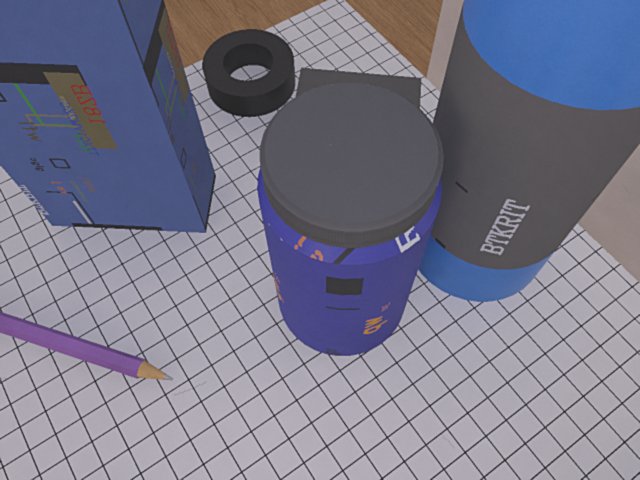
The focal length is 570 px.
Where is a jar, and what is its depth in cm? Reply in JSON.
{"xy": [347, 211], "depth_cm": 17.4}
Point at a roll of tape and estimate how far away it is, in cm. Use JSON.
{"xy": [249, 54], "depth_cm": 37.2}
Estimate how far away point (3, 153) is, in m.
0.262
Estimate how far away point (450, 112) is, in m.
0.210
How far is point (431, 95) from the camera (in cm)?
36.7
